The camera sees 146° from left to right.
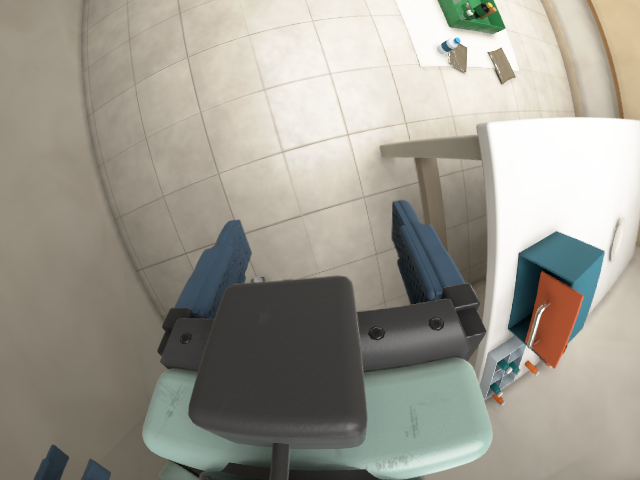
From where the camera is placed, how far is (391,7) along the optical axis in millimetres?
854

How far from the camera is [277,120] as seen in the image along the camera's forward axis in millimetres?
989

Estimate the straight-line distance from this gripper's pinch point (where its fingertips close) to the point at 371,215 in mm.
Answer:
1056

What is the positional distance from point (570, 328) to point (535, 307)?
0.121 m

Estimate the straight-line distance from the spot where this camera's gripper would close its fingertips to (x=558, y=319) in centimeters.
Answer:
60.8

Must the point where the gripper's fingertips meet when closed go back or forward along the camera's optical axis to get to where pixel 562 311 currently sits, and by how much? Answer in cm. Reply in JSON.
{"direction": "forward", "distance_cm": 19.3}

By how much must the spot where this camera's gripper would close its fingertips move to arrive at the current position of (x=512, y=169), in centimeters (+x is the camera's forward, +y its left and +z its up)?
(26.1, -42.1, 14.6)

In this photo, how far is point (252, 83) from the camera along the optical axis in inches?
36.20

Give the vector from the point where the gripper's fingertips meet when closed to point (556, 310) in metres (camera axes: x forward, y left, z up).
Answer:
(0.212, -0.534, -0.166)

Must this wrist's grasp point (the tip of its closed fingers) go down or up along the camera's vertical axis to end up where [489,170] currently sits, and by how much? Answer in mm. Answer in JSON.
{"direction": "up", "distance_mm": 140}

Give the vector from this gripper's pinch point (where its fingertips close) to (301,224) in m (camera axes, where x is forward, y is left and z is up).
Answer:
(0.987, 0.083, 0.064)

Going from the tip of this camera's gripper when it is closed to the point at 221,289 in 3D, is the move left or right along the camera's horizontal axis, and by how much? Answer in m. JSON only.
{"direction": "left", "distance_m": 0.048}

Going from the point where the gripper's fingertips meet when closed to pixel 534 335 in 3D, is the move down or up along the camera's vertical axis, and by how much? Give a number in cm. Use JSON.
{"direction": "down", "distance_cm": 22.8}

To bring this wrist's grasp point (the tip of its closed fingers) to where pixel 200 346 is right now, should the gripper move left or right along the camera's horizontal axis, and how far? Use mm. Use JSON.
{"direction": "left", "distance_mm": 36}

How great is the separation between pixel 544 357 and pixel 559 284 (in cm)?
22.0

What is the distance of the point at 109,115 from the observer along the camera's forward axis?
2.715 feet

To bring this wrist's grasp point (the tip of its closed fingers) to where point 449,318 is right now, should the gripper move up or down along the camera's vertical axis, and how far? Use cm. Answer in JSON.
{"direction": "down", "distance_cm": 3.0}

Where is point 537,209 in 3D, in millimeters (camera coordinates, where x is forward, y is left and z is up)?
(463, -549, 77)

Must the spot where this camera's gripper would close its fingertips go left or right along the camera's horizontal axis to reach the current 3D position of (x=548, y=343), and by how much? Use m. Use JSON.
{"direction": "right", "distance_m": 0.562}
